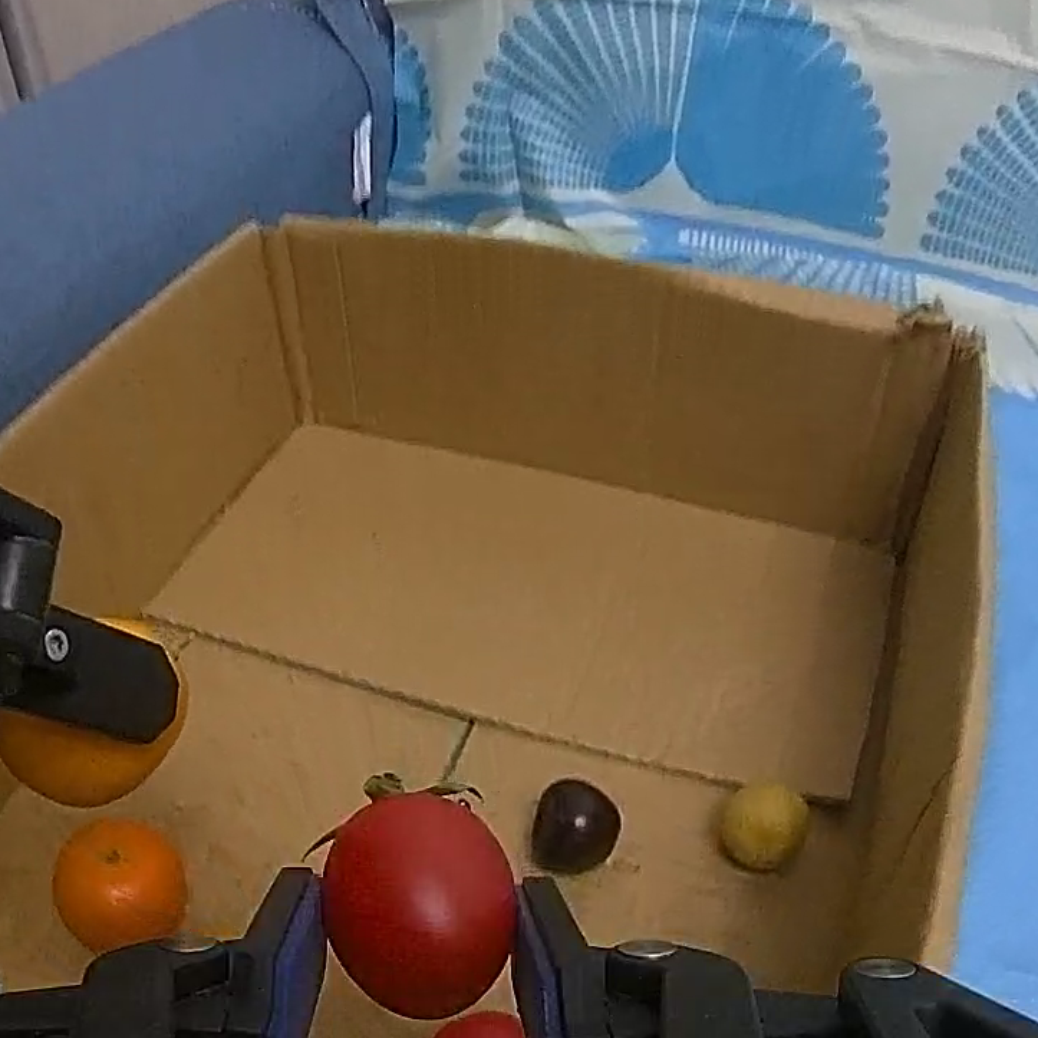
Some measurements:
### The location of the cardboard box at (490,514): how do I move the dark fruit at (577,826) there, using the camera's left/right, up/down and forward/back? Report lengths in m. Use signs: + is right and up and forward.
(-0.017, 0.102, 0.120)

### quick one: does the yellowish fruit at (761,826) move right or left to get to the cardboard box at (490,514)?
left

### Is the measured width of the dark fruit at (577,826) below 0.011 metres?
No

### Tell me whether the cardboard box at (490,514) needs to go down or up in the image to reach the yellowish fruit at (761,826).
down

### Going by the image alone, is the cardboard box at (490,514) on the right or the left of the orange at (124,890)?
right

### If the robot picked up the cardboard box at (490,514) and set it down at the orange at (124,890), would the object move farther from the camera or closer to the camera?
closer

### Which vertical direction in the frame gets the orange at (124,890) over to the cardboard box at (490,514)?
up

